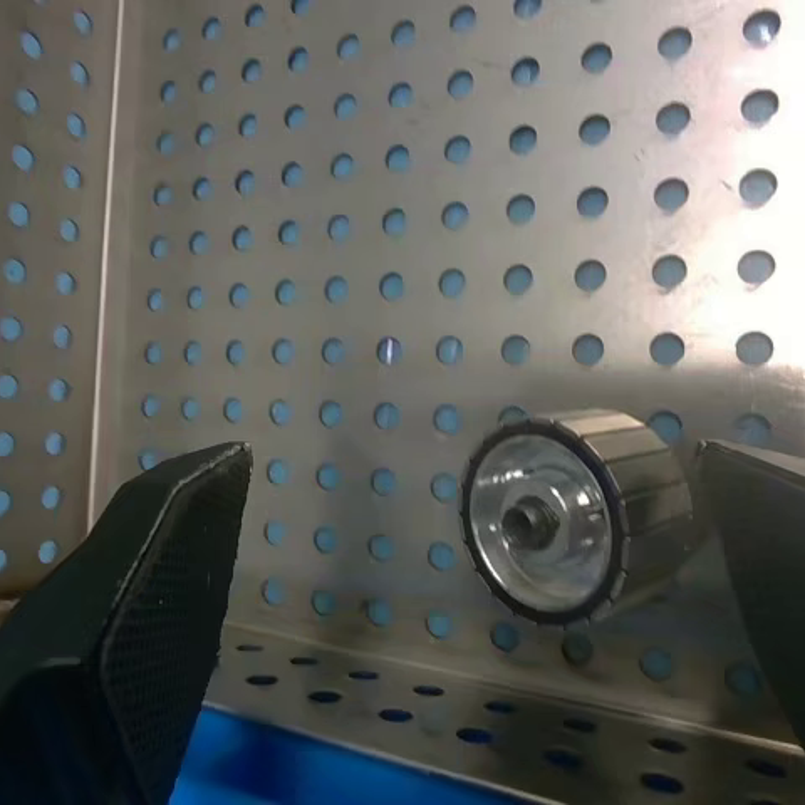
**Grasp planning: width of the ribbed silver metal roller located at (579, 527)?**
41 mm

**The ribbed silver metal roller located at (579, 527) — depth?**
Maybe 102 mm.

